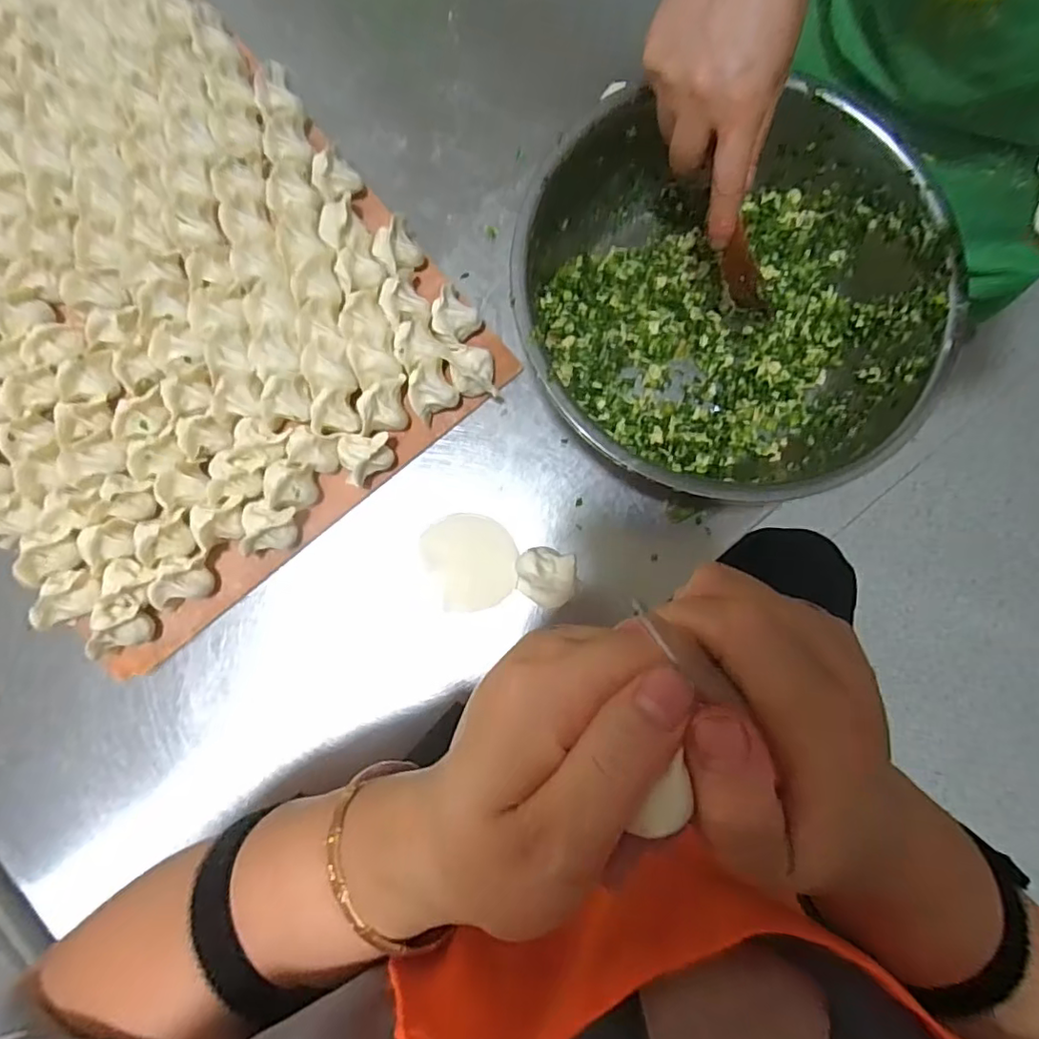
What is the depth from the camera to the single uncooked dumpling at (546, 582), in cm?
42.0
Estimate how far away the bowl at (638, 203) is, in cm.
41.6
